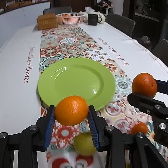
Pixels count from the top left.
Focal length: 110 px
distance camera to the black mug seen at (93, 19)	28.8 inches
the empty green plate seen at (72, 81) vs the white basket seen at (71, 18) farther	the white basket
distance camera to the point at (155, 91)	4.5 inches
